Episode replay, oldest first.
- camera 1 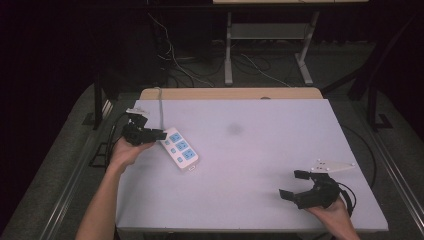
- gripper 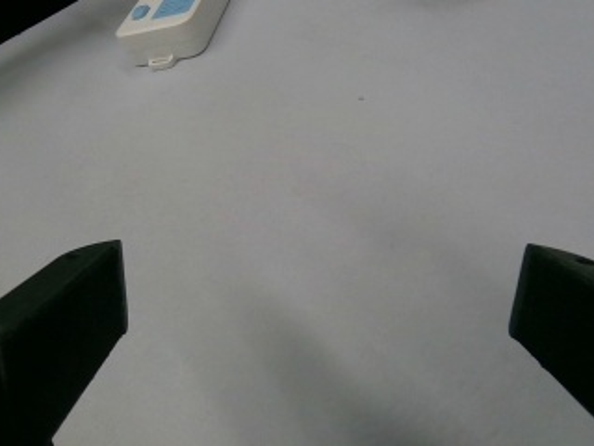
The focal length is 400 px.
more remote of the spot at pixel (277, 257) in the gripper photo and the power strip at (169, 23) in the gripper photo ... the power strip at (169, 23) in the gripper photo
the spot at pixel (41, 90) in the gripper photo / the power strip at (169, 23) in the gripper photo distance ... 152 mm
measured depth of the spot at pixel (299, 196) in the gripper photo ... 201 mm
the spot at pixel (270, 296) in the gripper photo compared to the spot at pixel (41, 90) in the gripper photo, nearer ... the spot at pixel (270, 296) in the gripper photo
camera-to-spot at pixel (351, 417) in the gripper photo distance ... 137 mm
